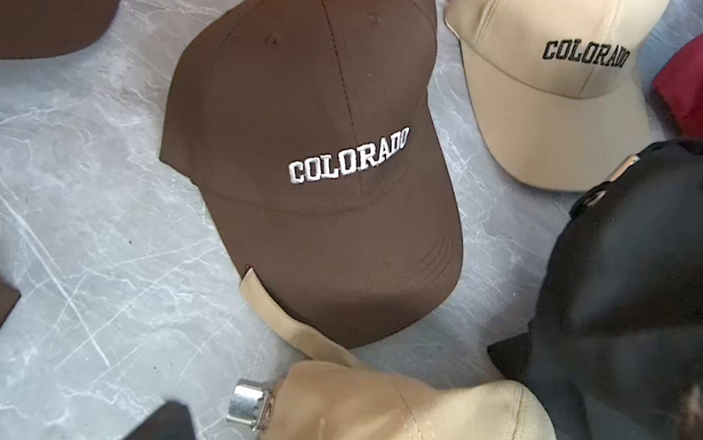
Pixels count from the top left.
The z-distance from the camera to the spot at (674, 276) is 198 millimetres.
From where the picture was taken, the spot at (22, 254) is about 332 millimetres away.
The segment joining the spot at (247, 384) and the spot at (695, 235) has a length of 262 millimetres.
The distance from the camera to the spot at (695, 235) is 194 millimetres.
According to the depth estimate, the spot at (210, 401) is 331 millimetres from the camera.
